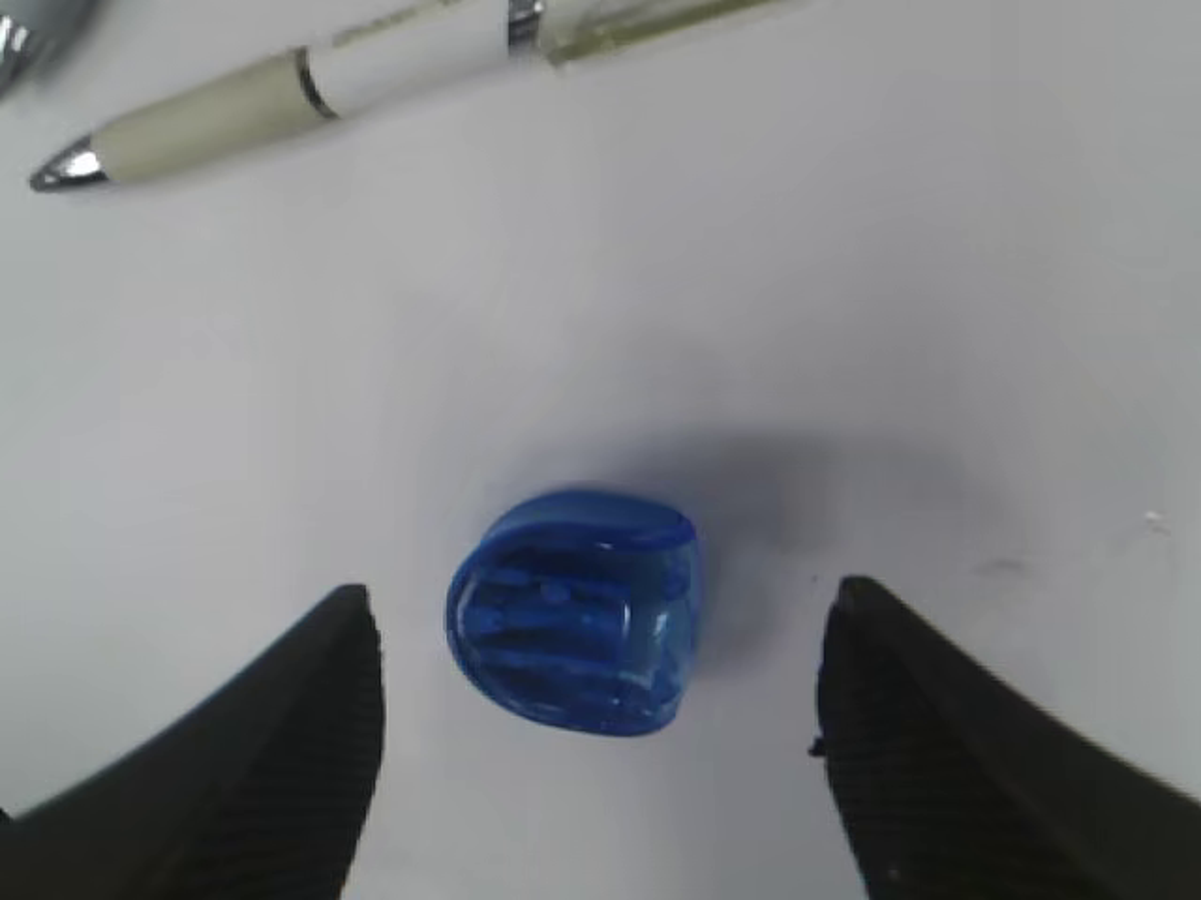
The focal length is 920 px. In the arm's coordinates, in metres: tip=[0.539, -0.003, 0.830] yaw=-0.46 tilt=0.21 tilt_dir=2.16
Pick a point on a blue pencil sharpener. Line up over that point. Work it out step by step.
Blue pencil sharpener: pixel (578, 615)
Where the gripper would land: (620, 527)
Error right in the image ≈ -0.006 m
Error up in the image ≈ -0.014 m
Image right, in the arm's axes = (cos(yaw), sin(yaw)) = (cos(-0.46), sin(-0.46)) = (0.896, -0.444)
Image up, in the arm's axes = (-sin(yaw), cos(yaw)) = (0.444, 0.896)
Move = error right · image right + error up · image up = -0.006 · (0.896, -0.444) + (-0.014) · (0.444, 0.896) = (-0.012, -0.010) m
New position = tip + move = (0.539, -0.003) + (-0.012, -0.010) = (0.527, -0.013) m
Distance to move = √((-0.012)² + (-0.010)²) = 0.016 m
Already lined up (within 0.02 m)? 0.016 < 0.02, so yes
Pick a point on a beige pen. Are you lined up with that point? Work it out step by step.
Beige pen: pixel (319, 85)
Where the gripper would land: (620, 527)
Error right in the image ≈ -0.051 m
Error up in the image ≈ 0.065 m
Image right, in the arm's axes = (cos(yaw), sin(yaw)) = (cos(-0.46), sin(-0.46)) = (0.896, -0.444)
Image up, in the arm's axes = (-sin(yaw), cos(yaw)) = (0.444, 0.896)
Move = error right · image right + error up · image up = -0.051 · (0.896, -0.444) + 0.065 · (0.444, 0.896) = (-0.017, 0.081) m
New position = tip + move = (0.539, -0.003) + (-0.017, 0.081) = (0.522, 0.078) m
Distance to move = √((-0.017)² + 0.081²) = 0.083 m
Lined up (within 0.02 m)? 0.083 ≥ 0.02, so no
